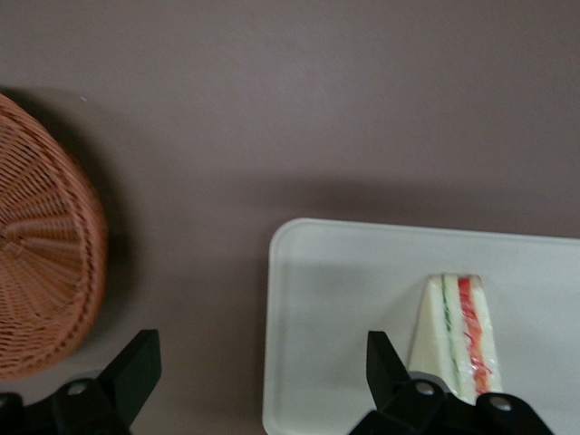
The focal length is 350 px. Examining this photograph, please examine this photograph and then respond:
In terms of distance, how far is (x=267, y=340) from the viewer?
37.1 cm

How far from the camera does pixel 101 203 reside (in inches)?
13.70

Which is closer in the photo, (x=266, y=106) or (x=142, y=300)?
(x=266, y=106)

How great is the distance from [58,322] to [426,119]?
1.348 ft

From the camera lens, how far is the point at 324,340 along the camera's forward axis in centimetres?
36.7

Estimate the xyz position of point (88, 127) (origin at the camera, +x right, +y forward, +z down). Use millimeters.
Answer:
(-193, 330, -90)

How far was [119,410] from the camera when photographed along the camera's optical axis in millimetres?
114

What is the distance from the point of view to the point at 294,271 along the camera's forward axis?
35.0 cm

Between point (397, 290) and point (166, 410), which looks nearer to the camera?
point (397, 290)

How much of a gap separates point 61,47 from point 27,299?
0.837 feet

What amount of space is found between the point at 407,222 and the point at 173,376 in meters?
0.306

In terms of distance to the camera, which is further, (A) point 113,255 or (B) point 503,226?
(A) point 113,255

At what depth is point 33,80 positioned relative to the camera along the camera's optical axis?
0.324 metres

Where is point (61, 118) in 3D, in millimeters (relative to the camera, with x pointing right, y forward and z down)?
(-219, 330, -99)

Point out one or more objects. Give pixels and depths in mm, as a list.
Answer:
- cream tray [345, 299]: 354 mm
- reddish-brown wicker basket [41, 263]: 354 mm
- sandwich [458, 330]: 308 mm

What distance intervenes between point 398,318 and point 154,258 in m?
0.256

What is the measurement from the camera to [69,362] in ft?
1.313

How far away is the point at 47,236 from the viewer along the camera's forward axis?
0.345 meters
